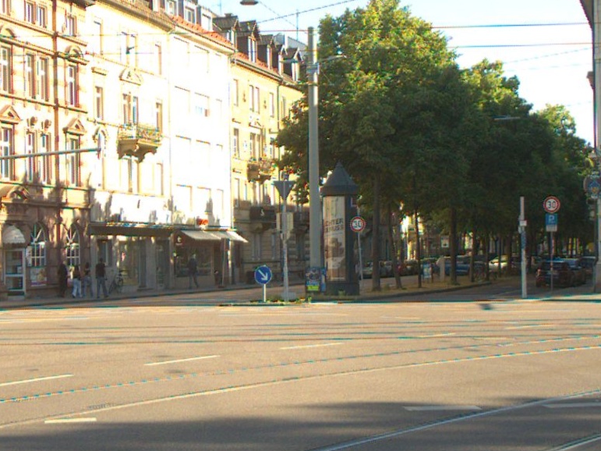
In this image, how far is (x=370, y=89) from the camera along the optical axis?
179ft

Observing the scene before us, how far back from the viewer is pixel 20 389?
552 inches

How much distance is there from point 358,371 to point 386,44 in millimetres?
42537

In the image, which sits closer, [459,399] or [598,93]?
[459,399]

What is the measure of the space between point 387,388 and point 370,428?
9.31 feet

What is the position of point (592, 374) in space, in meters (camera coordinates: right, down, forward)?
(3.31, 1.61, 14.60)

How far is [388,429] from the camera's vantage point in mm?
10534

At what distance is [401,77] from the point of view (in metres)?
58.6

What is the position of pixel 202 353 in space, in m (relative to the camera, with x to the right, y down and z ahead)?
(-1.45, 1.78, 18.41)

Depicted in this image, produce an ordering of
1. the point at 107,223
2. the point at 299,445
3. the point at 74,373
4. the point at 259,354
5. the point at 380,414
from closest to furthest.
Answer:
1. the point at 299,445
2. the point at 380,414
3. the point at 74,373
4. the point at 259,354
5. the point at 107,223

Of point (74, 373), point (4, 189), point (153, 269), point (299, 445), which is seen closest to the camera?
point (299, 445)

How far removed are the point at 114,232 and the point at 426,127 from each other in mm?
19099

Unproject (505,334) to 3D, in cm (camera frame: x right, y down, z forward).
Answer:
(348, 176, 2181)

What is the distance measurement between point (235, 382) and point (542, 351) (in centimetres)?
541

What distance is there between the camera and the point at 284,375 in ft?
49.7

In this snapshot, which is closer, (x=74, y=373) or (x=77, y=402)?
(x=77, y=402)

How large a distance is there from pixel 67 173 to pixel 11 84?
617cm

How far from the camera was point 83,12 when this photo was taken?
6465 cm

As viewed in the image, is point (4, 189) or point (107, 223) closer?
point (4, 189)

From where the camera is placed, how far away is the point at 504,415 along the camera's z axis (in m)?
11.5

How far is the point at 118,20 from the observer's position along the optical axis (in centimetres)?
6888

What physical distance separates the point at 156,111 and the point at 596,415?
210ft

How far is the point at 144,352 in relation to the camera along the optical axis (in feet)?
61.3
